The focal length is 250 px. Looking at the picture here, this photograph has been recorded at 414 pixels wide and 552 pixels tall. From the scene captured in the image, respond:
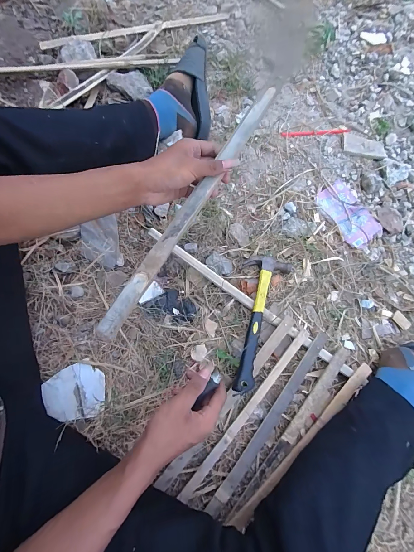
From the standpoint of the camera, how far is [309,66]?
0.70 meters

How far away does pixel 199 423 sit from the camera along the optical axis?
315 millimetres

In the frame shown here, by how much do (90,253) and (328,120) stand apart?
0.68 metres

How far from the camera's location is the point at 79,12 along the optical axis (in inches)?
26.38

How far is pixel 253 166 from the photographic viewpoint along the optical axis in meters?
0.61

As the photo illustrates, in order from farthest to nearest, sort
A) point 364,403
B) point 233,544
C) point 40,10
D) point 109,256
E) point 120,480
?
1. point 40,10
2. point 109,256
3. point 364,403
4. point 233,544
5. point 120,480

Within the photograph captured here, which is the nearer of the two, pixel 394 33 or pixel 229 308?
pixel 229 308

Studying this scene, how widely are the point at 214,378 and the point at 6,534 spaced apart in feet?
0.92

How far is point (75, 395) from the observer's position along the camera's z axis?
0.44 meters

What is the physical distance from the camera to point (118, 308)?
0.32 metres

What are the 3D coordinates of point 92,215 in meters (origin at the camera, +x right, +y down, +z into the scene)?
(-0.150, -0.080, 0.332)

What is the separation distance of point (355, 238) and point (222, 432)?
0.49m

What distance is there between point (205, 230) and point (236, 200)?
0.12 meters

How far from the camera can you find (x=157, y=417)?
310mm

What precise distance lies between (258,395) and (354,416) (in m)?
0.15

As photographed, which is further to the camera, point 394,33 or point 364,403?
point 394,33

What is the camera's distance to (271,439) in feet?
1.45

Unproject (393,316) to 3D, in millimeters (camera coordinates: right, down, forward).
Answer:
(395, 86, 540)

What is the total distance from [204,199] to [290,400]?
0.37m

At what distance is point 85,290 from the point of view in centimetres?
52.3

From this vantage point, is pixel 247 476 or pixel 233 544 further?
pixel 247 476

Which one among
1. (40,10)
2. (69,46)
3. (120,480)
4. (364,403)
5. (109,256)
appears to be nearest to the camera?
(120,480)

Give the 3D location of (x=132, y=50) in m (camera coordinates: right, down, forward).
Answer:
(-0.184, -0.559, 0.633)
